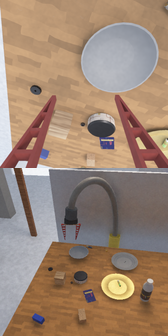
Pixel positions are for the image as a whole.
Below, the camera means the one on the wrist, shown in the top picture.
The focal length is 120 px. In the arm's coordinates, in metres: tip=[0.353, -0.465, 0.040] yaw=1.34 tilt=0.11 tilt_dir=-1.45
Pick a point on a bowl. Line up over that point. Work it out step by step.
Bowl: pixel (119, 57)
Going straight down, the gripper lands at: (91, 55)
Offset right in the picture ≈ 0.061 m
Offset up in the picture ≈ -0.008 m
Picture right, in the arm's axes = (cos(yaw), sin(yaw)) = (cos(1.34), sin(1.34)) = (0.229, 0.973)
Picture up, in the arm's axes = (-sin(yaw), cos(yaw)) = (-0.973, 0.229)
Move = offset right × picture right + offset up × picture up = 0.061 × (0.229, 0.973) + (-0.008) × (-0.973, 0.229) = (0.022, 0.058) m
Target = tip + move = (0.353, -0.465) + (0.022, 0.058) = (0.375, -0.407) m
Length of the move = √(0.022² + 0.058²) = 0.062 m
Lined up to begin with (within 0.02 m)? 0.062 ≥ 0.02, so no
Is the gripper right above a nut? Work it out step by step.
Nut: pixel (82, 124)
Going straight down, the gripper lands at: (91, 55)
Offset right in the picture ≈ -0.023 m
Offset up in the picture ≈ -0.246 m
Picture right, in the arm's axes = (cos(yaw), sin(yaw)) = (cos(1.34), sin(1.34)) = (0.229, 0.973)
Picture up, in the arm's axes = (-sin(yaw), cos(yaw)) = (-0.973, 0.229)
Move = offset right × picture right + offset up × picture up = -0.023 × (0.229, 0.973) + (-0.246) × (-0.973, 0.229) = (0.234, -0.079) m
Target = tip + move = (0.353, -0.465) + (0.234, -0.079) = (0.587, -0.544) m
Length of the move = √(0.234² + (-0.079)²) = 0.247 m
Lined up (within 0.02 m)? 0.247 ≥ 0.02, so no
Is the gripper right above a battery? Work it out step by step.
Battery: pixel (165, 143)
Going straight down, the gripper lands at: (91, 55)
Offset right in the picture ≈ 0.257 m
Offset up in the picture ≈ -0.305 m
Picture right, in the arm's axes = (cos(yaw), sin(yaw)) = (cos(1.34), sin(1.34)) = (0.229, 0.973)
Picture up, in the arm's axes = (-sin(yaw), cos(yaw)) = (-0.973, 0.229)
Move = offset right × picture right + offset up × picture up = 0.257 × (0.229, 0.973) + (-0.305) × (-0.973, 0.229) = (0.356, 0.180) m
Target = tip + move = (0.353, -0.465) + (0.356, 0.180) = (0.709, -0.285) m
Length of the move = √(0.356² + 0.180²) = 0.399 m
Lined up (within 0.02 m)? 0.399 ≥ 0.02, so no
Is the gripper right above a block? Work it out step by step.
Block: pixel (60, 124)
Going straight down, the gripper lands at: (91, 55)
Offset right in the picture ≈ -0.082 m
Offset up in the picture ≈ -0.197 m
Picture right, in the arm's axes = (cos(yaw), sin(yaw)) = (cos(1.34), sin(1.34)) = (0.229, 0.973)
Picture up, in the arm's axes = (-sin(yaw), cos(yaw)) = (-0.973, 0.229)
Move = offset right × picture right + offset up × picture up = -0.082 × (0.229, 0.973) + (-0.197) × (-0.973, 0.229) = (0.173, -0.125) m
Target = tip + move = (0.353, -0.465) + (0.173, -0.125) = (0.526, -0.590) m
Length of the move = √(0.173² + (-0.125)²) = 0.213 m
Lined up (within 0.02 m)? 0.213 ≥ 0.02, so no
